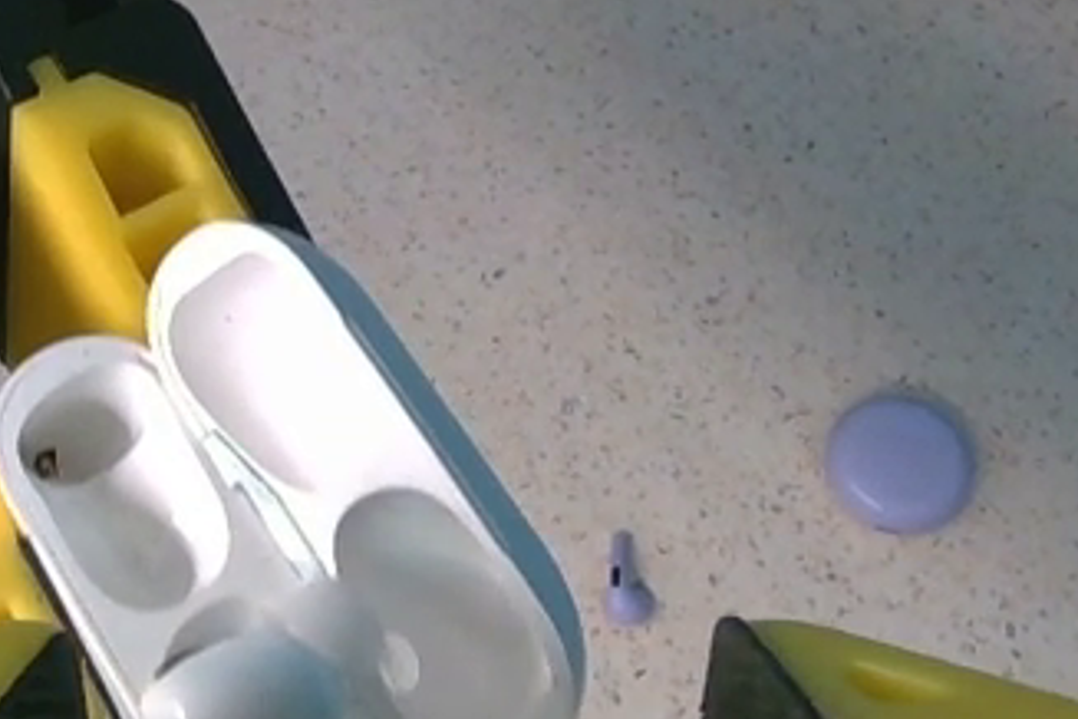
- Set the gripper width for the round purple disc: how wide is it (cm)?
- 4.9 cm.
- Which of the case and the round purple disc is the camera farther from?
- The round purple disc.
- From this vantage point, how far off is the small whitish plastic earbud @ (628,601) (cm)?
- 44.9 cm.
